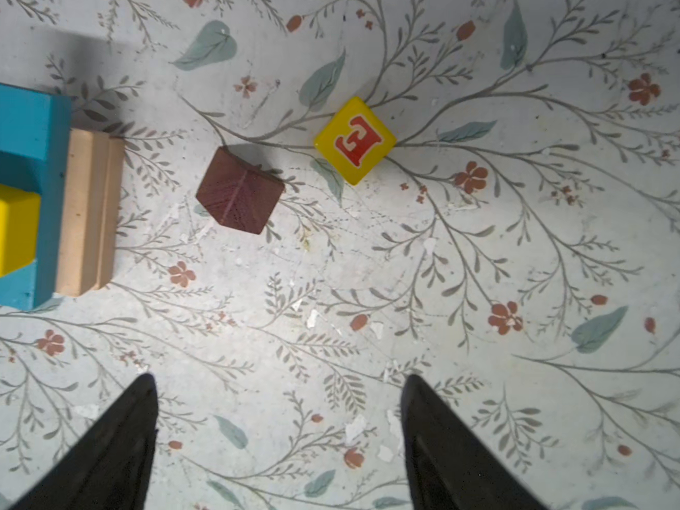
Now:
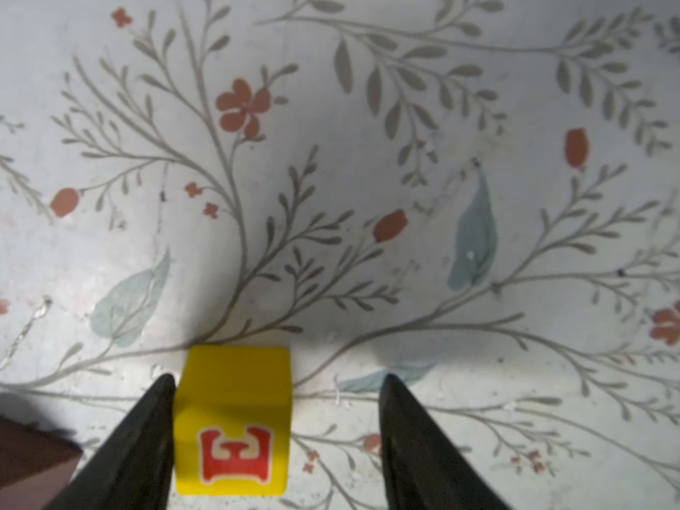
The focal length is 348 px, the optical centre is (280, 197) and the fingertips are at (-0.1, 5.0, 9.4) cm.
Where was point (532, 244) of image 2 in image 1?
[547, 39]
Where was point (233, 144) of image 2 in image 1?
out of view
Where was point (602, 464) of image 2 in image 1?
[613, 197]
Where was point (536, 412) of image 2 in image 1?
[564, 156]
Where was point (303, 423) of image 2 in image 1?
[417, 165]
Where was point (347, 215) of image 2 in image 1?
[441, 25]
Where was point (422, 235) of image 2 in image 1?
[484, 35]
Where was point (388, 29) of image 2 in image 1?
out of view
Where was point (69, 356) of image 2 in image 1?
[285, 118]
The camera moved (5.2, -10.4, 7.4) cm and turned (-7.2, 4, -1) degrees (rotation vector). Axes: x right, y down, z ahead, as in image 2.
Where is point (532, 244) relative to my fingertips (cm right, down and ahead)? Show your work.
In image 1: (547, 39)
Lens distortion: small, but non-square pixels can throw off triangulation
Depth by eye ≈ 9.6 cm
Right of the camera = (x − centre x) × depth / focal length = (532 − 280) × 9.6 / 348 = 7.0 cm
Down from the camera = (y − centre y) × depth / focal length = (244 − 197) × 9.6 / 348 = 1.3 cm
Offset = (right, down, depth) − fingertips = (7.0, 1.3, 9.6) − (-0.1, 5.0, 9.4) = (7.1, -3.7, 0.2) cm
Is that point where the fingertips would close? no
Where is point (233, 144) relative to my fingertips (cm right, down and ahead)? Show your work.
In image 1: out of view, so can't triangulate
Depth by eye ≈ 8.7 cm
Right of the camera = (x − centre x) × depth / focal length = (233 − 280) × 8.7 / 348 = -1.2 cm
Down from the camera = (y − centre y) × depth / focal length = (144 − 197) × 8.7 / 348 = -1.3 cm
Offset = (right, down, depth) − fingertips = (-1.2, -1.3, 8.7) − (-0.1, 5.0, 9.4) = (-1.1, -6.3, -0.7) cm
Is that point where the fingertips would close? no
